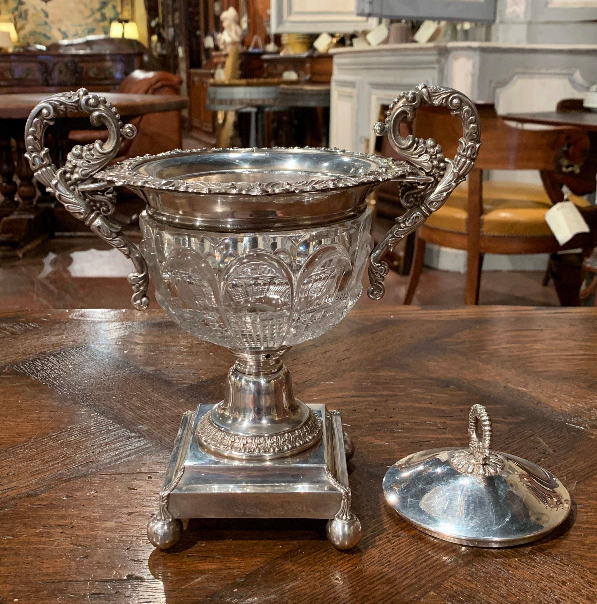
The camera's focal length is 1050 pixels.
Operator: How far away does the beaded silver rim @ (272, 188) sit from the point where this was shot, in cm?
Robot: Approx. 58.4 cm
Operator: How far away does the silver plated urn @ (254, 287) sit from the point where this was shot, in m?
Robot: Approx. 0.620 m
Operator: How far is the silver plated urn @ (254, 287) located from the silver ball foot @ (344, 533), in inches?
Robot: Approx. 6.1 in
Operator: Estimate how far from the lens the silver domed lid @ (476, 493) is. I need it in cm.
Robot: Approx. 65.1 cm
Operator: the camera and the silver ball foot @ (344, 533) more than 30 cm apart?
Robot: Yes
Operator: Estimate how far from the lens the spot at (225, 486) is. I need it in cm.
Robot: Approx. 64.0 cm
